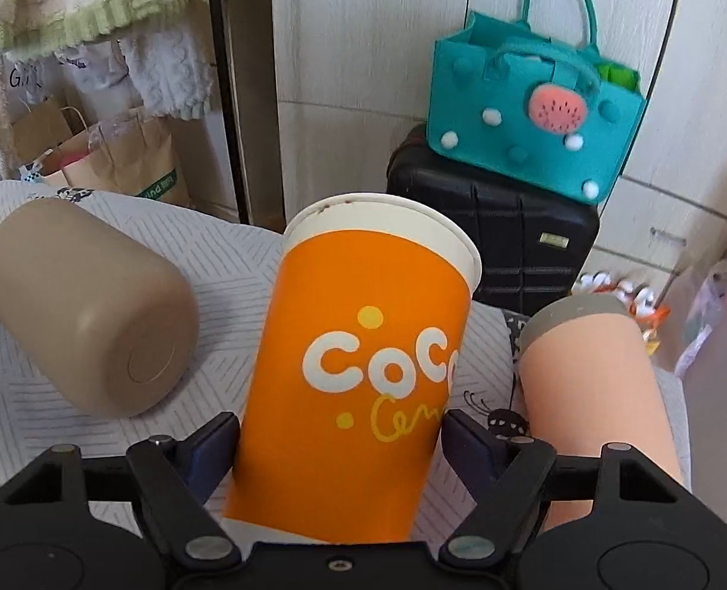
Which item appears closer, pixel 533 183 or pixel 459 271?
pixel 459 271

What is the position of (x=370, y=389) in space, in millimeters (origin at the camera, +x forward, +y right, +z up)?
(125, 2, -27)

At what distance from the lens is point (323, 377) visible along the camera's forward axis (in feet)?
0.41

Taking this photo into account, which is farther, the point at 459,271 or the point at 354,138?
the point at 354,138

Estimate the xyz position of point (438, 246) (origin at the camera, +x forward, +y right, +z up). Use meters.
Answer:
(0.155, 0.027, 0.017)

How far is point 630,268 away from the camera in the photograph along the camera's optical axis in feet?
2.89

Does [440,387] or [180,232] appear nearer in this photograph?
[440,387]

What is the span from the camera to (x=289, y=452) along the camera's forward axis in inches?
4.25

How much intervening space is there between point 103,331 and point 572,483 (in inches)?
5.96

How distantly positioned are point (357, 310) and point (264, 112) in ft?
3.65

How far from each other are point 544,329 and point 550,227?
0.51 m

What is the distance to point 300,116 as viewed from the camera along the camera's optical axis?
33.04 inches

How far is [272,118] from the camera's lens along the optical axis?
113.1 centimetres

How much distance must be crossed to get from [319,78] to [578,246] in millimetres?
550

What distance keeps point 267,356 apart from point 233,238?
0.464ft

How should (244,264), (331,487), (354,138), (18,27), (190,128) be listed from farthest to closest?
(190,128), (354,138), (18,27), (244,264), (331,487)

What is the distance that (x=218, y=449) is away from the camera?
0.11 meters

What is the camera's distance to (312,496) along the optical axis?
0.10 m

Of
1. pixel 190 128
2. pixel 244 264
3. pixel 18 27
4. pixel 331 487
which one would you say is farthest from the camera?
pixel 190 128

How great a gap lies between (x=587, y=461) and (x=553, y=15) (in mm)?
736

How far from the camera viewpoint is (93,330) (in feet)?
0.45

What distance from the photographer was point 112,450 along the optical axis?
6.46 inches

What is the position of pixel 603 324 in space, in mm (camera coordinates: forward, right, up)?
(159, 96, -11)
